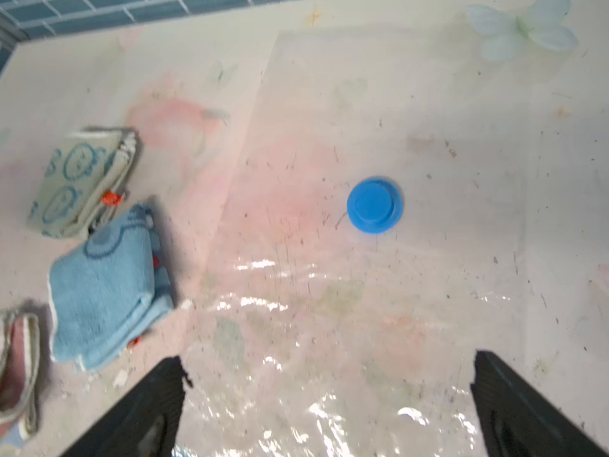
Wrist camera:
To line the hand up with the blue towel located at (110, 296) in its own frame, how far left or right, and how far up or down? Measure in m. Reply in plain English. To line the gripper up with the blue towel located at (110, 296) in its own frame, it should move 0.227 m to the left and 0.165 m down.
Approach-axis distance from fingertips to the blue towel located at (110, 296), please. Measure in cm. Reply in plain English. Counting only the direction the gripper points, the blue towel located at (110, 296) is ahead of the jaw tips by 19.3 cm.
